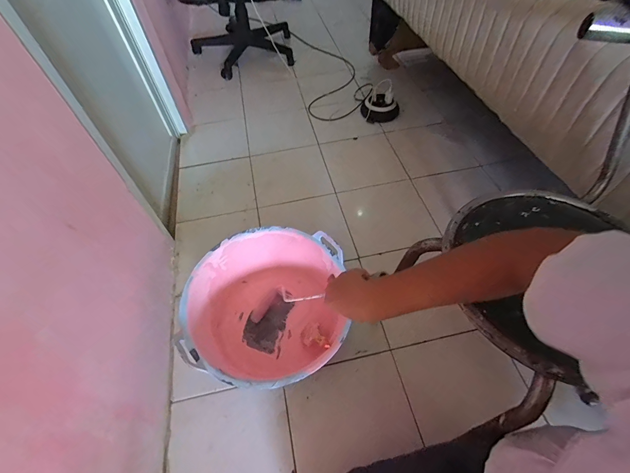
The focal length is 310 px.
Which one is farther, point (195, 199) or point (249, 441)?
point (195, 199)

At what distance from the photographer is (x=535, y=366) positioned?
1.326ft

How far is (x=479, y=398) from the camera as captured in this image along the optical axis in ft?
2.567

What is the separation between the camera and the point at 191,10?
7.147 feet

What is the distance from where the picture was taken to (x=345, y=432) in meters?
0.783

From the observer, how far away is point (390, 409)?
2.652 feet

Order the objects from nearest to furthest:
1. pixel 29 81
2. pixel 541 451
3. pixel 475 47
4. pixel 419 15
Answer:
pixel 541 451 < pixel 29 81 < pixel 475 47 < pixel 419 15

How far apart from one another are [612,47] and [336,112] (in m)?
1.199

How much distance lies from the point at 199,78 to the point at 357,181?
3.707 feet

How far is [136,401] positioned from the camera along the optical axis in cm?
66.6

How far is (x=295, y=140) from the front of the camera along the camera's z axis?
1.517 meters

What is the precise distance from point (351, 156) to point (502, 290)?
1.126m

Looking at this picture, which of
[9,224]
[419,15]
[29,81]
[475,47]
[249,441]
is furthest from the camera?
[419,15]

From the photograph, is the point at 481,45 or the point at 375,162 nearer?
the point at 481,45

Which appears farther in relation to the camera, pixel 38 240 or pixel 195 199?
pixel 195 199

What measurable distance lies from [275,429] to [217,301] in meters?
0.371

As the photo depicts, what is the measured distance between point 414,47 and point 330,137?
689mm

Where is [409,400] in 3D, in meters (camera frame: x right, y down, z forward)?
(0.245, 0.425, 0.816)

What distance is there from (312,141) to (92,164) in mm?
950

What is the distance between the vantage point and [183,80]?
1.840 meters

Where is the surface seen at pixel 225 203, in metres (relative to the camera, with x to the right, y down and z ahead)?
(-0.346, -0.129, 1.219)

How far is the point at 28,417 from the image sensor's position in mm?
418

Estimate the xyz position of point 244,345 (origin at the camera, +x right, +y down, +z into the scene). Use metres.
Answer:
(-0.196, 0.301, 0.870)
